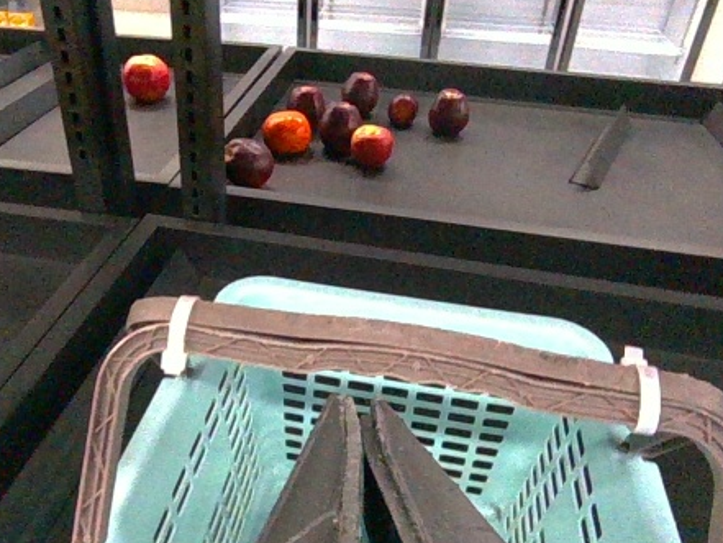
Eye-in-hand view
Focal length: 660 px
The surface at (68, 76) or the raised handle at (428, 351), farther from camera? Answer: the surface at (68, 76)
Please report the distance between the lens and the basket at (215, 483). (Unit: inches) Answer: approximately 17.6 in
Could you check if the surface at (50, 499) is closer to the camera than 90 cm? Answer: yep
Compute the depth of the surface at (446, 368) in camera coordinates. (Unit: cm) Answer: approximately 28.5 cm
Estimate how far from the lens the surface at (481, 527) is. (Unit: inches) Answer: approximately 2.8 in
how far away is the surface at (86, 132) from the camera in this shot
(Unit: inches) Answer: approximately 30.5 in
